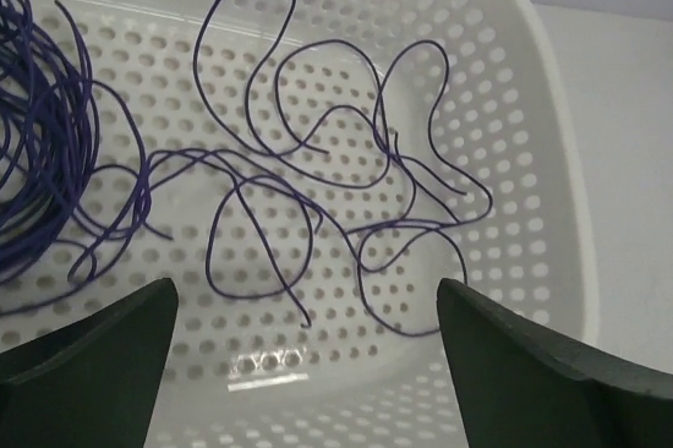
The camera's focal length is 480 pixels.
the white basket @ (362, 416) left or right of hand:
Right.
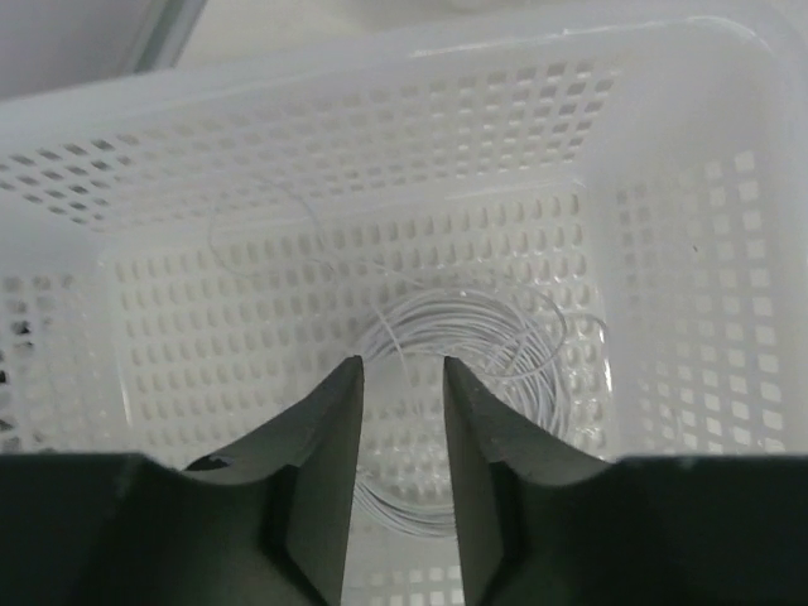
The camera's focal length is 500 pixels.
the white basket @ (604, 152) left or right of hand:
Right.
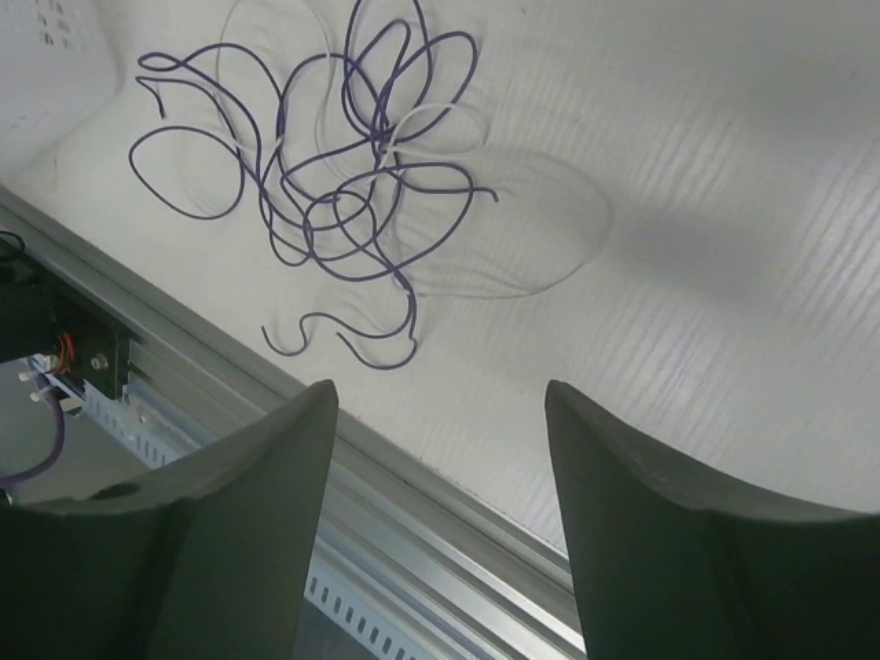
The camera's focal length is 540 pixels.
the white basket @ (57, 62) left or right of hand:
Left.
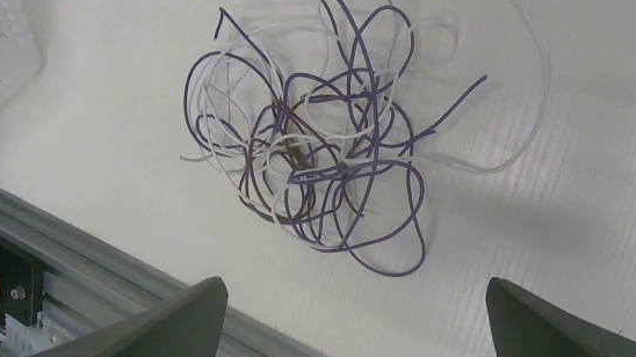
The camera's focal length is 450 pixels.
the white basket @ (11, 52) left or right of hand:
Left.
